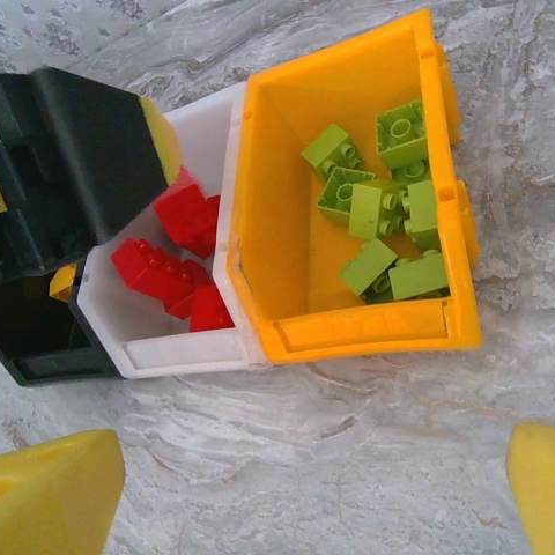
right shift needed to reach the white container located at <150, 343>? (Y/N)
Answer: N
How far am I from the orange-yellow container located at <287, 257>, measured at the fingertips?
Answer: about 19.8 centimetres
How much does the wrist need to advance for the fingertips to be even with the white container located at <150, 343>?
Answer: about 18.0 centimetres
